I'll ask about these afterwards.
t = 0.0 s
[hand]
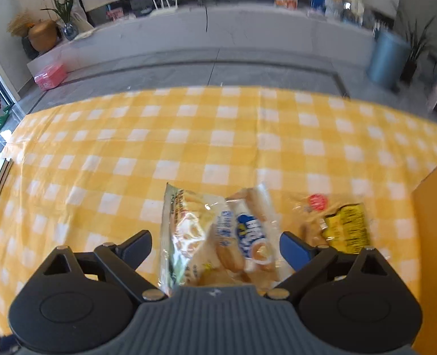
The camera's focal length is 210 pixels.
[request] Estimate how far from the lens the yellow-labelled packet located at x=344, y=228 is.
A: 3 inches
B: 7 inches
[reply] B
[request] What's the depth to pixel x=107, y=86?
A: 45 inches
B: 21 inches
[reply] A
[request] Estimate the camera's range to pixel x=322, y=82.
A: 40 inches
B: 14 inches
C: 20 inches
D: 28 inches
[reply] A
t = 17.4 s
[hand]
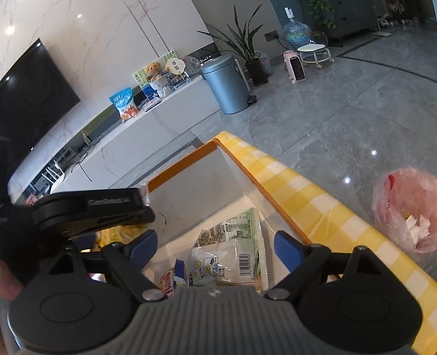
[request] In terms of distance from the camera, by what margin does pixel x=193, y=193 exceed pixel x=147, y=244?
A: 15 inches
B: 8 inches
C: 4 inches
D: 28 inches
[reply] B
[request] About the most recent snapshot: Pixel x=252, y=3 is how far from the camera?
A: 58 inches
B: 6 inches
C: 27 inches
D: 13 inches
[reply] A
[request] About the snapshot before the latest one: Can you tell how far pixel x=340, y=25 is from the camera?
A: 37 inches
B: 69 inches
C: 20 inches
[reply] A
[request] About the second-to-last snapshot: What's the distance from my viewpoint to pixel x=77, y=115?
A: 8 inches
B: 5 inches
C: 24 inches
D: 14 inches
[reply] D
